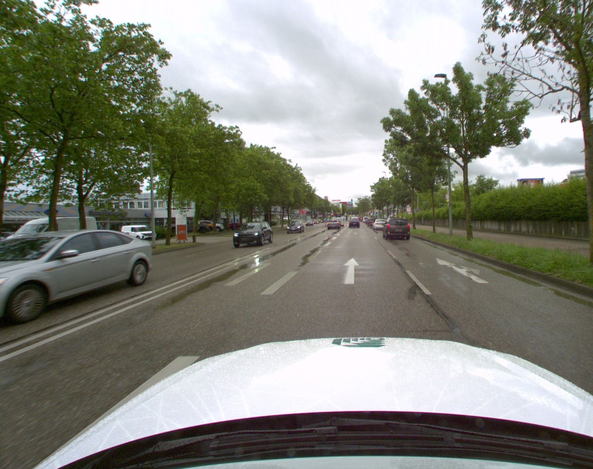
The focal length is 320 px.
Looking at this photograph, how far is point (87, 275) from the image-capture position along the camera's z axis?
7379 mm

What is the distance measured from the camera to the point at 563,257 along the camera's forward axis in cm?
707

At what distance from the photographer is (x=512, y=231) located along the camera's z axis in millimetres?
21024

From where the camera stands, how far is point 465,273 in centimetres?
824

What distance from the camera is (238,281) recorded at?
343 inches

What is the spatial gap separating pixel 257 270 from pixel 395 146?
10.9 meters

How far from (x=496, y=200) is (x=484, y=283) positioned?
19.4 meters

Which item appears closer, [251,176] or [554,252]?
[554,252]

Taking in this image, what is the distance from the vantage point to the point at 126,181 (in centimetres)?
2692

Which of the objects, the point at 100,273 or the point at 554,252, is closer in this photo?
the point at 100,273

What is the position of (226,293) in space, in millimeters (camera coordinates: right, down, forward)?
(-1408, 1222, 7328)

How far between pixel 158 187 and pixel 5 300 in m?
38.1

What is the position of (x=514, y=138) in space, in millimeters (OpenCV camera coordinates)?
(10851, -4705, 14028)

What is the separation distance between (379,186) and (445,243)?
106 feet

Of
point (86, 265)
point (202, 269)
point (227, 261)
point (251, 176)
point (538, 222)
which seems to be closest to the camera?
point (86, 265)

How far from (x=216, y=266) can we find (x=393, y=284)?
22.1ft

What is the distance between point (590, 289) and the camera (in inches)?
218

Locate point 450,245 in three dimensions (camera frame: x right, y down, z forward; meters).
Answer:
(7.95, 0.59, 15.38)

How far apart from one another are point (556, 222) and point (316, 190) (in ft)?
167

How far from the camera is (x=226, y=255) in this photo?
15.5 m

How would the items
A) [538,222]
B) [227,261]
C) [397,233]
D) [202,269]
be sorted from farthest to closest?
[397,233], [538,222], [227,261], [202,269]

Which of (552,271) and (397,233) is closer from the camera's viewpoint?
(552,271)

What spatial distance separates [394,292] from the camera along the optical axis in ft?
21.4
